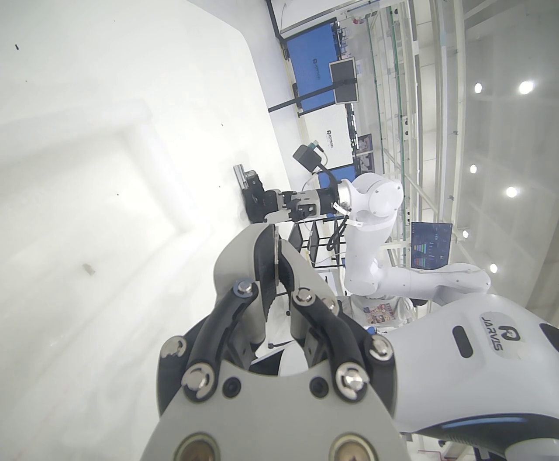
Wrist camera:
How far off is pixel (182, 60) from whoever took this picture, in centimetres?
Pixel (182, 60) sits about 32.0 cm away.

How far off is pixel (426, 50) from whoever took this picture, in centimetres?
Pixel (426, 50) sits about 477.4 cm away.

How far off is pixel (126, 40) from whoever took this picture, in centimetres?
Pixel (126, 40) sits about 22.9 cm away.

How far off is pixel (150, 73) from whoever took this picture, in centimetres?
Pixel (150, 73) sits about 26.0 cm away.

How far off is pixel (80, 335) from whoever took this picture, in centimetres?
Pixel (80, 335) sits about 16.2 cm away.

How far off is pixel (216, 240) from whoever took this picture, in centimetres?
Pixel (216, 240) sits about 35.5 cm away.

